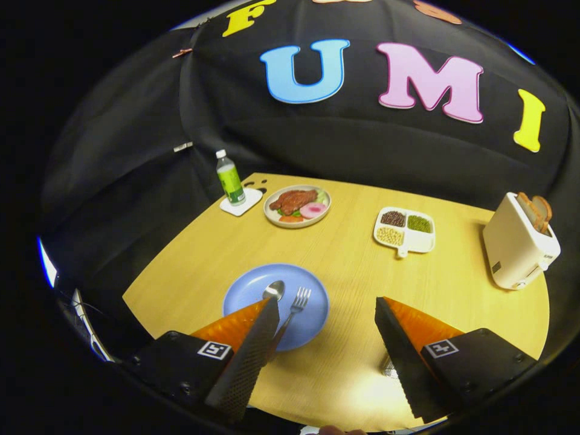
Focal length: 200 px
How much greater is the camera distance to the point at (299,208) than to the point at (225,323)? ~478 mm.
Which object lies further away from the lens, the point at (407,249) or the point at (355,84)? The point at (355,84).
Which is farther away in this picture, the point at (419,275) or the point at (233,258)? The point at (233,258).
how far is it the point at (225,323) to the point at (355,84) ~695 mm.
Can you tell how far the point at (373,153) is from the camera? ~593 mm.
